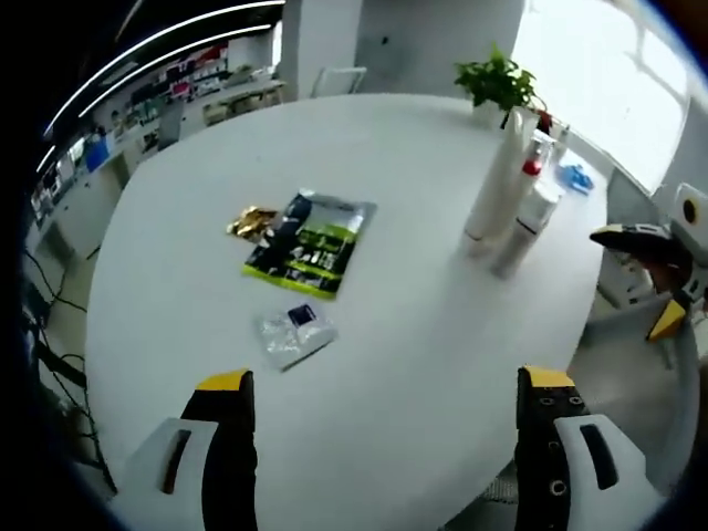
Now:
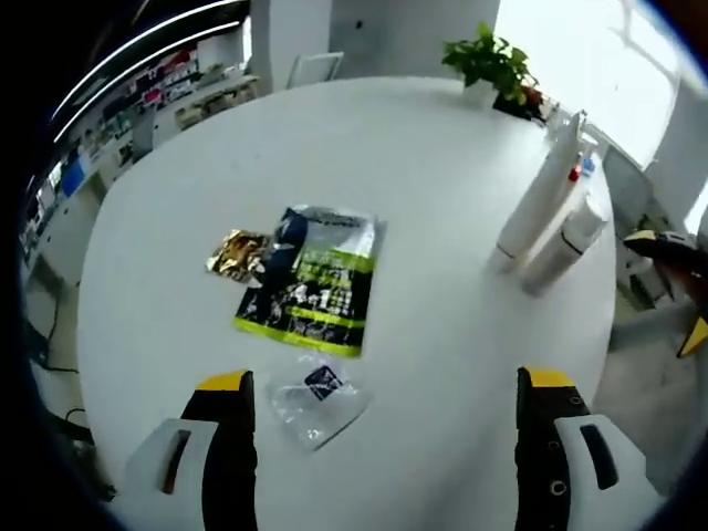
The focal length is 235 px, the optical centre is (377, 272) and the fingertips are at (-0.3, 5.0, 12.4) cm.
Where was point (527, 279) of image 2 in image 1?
[492, 261]
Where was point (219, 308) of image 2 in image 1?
[231, 261]
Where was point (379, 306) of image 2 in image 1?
[357, 270]
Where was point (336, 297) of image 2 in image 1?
[325, 256]
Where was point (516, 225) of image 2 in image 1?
[477, 210]
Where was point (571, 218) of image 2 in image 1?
[526, 203]
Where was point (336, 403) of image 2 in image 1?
[311, 331]
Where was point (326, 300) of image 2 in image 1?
[316, 258]
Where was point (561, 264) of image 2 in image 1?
[519, 245]
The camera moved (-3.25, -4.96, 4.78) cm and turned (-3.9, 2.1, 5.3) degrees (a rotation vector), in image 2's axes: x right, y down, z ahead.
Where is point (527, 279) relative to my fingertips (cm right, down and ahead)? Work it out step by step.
Match in image 1: (492, 261)
Lens distortion: too large to triangulate
Depth: about 21.6 cm
Right of the camera: about 16.1 cm
Down from the camera: about 0.7 cm
From the fingertips = (right, down, depth) - fingertips = (16.1, 0.7, 21.6) - (-0.3, 5.0, 12.4) = (16.4, -4.3, 9.2) cm
Is that point where the fingertips would close? no
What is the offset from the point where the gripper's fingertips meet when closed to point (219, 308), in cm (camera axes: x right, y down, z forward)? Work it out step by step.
Match in image 1: (231, 261)
Lens distortion: too large to triangulate
Depth: about 18.6 cm
Right of the camera: about -15.1 cm
Down from the camera: about 3.4 cm
From the fingertips = (right, down, depth) - fingertips = (-15.1, 3.4, 18.6) - (-0.3, 5.0, 12.4) = (-14.8, -1.6, 6.2) cm
Is that point where the fingertips would close? no
